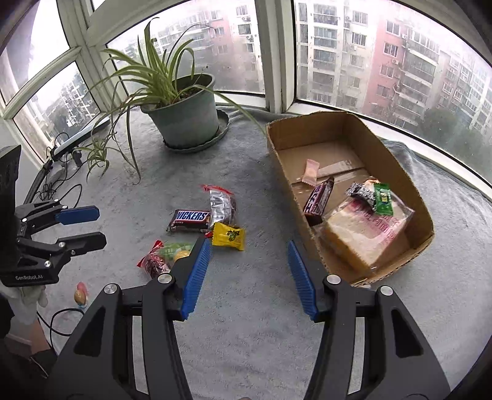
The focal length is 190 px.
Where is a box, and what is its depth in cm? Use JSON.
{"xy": [335, 139], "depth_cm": 32.7}
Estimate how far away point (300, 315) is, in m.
0.18
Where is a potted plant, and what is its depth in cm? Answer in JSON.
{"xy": [180, 106], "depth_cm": 27.2}
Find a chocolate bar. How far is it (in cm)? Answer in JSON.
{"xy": [185, 220], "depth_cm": 25.5}
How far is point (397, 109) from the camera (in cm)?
27.5
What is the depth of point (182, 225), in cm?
25.6
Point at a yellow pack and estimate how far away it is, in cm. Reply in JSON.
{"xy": [229, 236], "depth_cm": 22.8}
